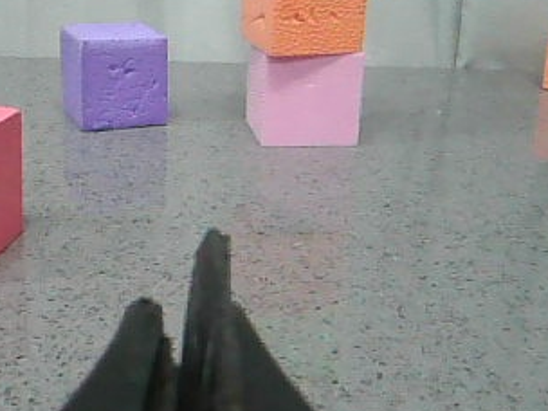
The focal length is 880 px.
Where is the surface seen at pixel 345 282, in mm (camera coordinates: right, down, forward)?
(30, 33, 387)

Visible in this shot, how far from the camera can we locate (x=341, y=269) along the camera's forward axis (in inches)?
15.69

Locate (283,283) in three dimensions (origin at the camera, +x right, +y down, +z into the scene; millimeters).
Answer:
(4, 33, 382)

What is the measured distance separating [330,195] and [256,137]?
0.10 meters

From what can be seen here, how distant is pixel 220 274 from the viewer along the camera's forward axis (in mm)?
118

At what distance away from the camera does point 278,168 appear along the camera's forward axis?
52.1 cm

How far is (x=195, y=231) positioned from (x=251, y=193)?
0.204 ft

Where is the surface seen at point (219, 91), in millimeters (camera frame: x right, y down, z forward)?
(-43, -89, 686)

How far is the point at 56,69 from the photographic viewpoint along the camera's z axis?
732 millimetres

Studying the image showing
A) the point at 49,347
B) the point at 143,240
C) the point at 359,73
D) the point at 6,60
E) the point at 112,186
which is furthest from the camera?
the point at 6,60

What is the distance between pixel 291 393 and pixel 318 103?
471 mm

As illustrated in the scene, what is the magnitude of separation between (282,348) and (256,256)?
0.08 m

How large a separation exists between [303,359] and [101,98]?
0.970ft

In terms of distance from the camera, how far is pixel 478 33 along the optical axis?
30.90 inches

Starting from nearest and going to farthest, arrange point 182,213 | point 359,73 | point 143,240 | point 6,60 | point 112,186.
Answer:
point 143,240 < point 182,213 < point 112,186 < point 359,73 < point 6,60

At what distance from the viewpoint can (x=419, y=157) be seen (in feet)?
1.81

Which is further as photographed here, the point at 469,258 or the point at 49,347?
the point at 469,258

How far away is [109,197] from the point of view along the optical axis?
46.4cm

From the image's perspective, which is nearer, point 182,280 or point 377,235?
point 182,280

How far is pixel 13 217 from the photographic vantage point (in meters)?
0.40

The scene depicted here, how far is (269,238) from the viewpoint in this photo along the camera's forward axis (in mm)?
426

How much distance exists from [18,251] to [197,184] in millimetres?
122

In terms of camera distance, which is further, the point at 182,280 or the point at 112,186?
the point at 112,186
